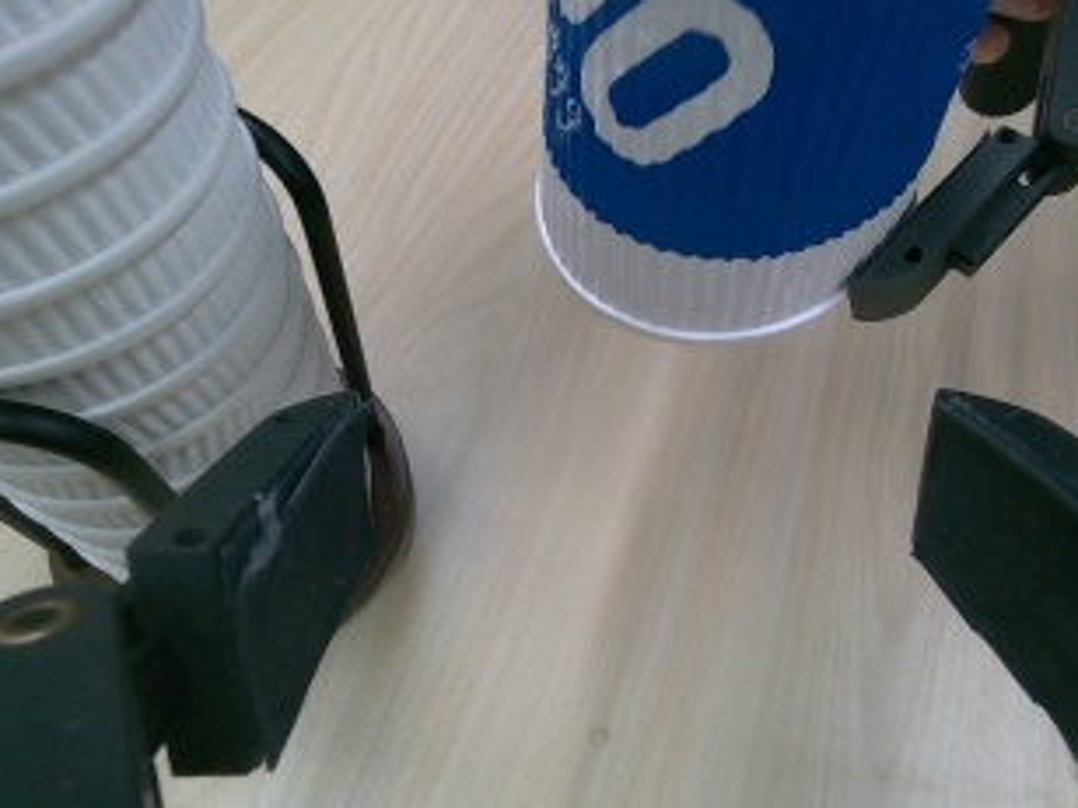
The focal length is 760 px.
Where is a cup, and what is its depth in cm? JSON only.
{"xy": [754, 82], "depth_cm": 9.8}
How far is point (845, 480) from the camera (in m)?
0.27
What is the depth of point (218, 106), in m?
0.12
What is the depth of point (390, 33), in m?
0.40
